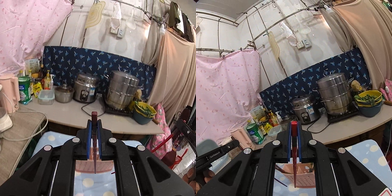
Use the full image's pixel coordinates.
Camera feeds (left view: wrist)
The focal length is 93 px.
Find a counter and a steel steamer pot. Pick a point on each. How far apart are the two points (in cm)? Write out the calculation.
Counter: at (70, 114), depth ≈ 67.8 cm
Steel steamer pot: at (122, 89), depth ≈ 72.9 cm
Gap across the image ≈ 45.5 cm
Depth gap = 72.9 - 67.8 = 5.1 cm
Straight-line distance = √(gap across the image² + depth gap²) = √(45.5² + 5.1²) = 45.8 cm
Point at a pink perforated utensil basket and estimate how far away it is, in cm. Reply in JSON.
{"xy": [88, 166], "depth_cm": 30.2}
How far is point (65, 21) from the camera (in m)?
0.852
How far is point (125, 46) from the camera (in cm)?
101.8
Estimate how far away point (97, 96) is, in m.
1.116
